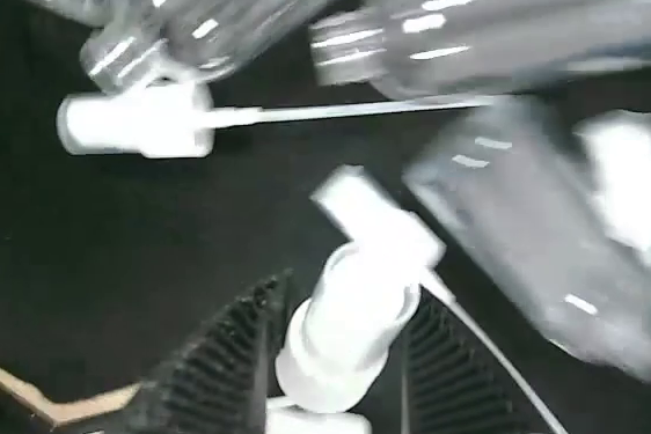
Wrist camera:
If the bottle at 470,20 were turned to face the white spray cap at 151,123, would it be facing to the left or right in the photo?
left
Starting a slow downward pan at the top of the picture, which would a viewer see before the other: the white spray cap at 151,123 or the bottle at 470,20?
the bottle
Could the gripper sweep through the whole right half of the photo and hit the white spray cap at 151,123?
no
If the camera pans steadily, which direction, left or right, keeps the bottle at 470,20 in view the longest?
right
